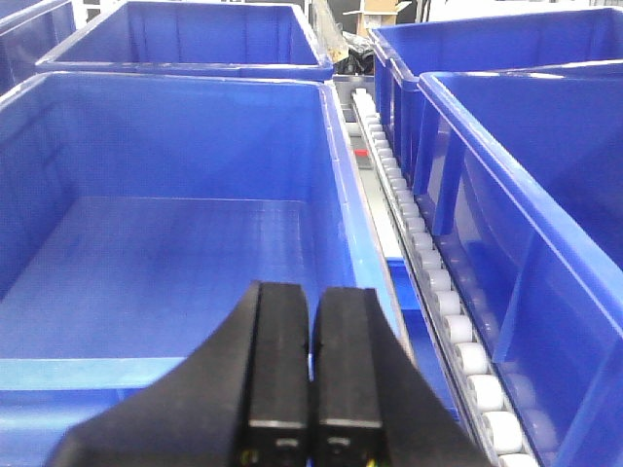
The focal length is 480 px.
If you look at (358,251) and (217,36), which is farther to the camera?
(217,36)

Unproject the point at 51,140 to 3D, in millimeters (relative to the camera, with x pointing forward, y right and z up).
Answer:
(534, -275, 78)

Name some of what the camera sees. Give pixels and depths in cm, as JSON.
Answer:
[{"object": "roller track", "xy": [428, 283], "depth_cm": 53.2}, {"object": "empty crate", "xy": [165, 283], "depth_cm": 48.5}]

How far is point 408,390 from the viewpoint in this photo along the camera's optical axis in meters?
0.084

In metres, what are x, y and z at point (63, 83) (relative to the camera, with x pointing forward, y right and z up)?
(0.532, -0.260, 0.141)

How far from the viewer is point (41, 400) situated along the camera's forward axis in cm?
19.5

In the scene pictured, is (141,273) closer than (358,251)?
No

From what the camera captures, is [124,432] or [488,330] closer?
[124,432]

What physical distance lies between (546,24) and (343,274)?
833mm

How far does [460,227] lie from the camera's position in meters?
0.503

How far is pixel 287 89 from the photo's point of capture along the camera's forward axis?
55.0 centimetres

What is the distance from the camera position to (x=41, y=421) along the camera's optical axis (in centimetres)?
19.8

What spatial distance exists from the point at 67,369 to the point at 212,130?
406mm

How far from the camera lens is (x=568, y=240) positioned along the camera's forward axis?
0.290 metres

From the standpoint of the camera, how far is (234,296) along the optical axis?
474 mm

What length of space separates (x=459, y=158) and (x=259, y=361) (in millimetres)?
440

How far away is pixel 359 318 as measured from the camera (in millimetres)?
106
